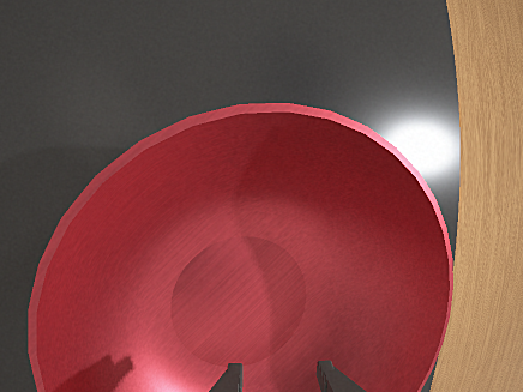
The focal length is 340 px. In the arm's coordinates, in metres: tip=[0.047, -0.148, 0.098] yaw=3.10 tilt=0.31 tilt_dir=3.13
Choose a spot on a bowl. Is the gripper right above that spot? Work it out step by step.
Bowl: at (244, 281)
Where the gripper would land: (237, 310)
Offset right in the image: about 0.003 m
Offset up in the image: about 0.016 m
Image right, in the arm's axes = (cos(yaw), sin(yaw)) = (cos(3.10), sin(3.10)) = (-0.999, 0.042)
Image up, in the arm's axes = (-sin(yaw), cos(yaw)) = (-0.042, -0.999)
Move = offset right * image right + offset up * image up = 0.003 * (-0.999, 0.042) + 0.016 * (-0.042, -0.999) = (-0.004, -0.016) m
Target = tip + move = (0.047, -0.148) + (-0.004, -0.016) = (0.043, -0.164) m
Length of the move = sqrt((-0.004)^2 + (-0.016)^2) = 0.016 m
Lined up (within 0.02 m)? 0.016 < 0.02, so yes
